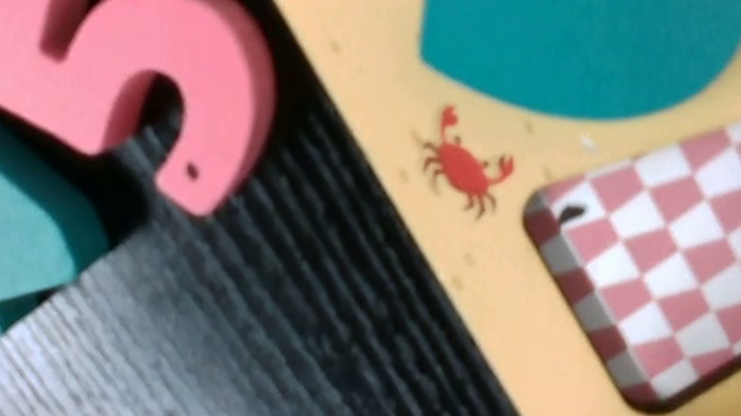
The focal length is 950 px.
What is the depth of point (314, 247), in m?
0.132
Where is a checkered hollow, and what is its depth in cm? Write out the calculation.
Pixel: (669, 245)
Endpoints: (656, 152), (728, 369)
Size in the image = √((728 - 656)² + (369 - 152)²) = 229 px
Real size ≈ 3.0 cm
Distance = focal length × real size / size in the image = 950 × 3.0 / 229 = 12.4 cm
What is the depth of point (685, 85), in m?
0.102
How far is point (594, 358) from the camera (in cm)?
12.3
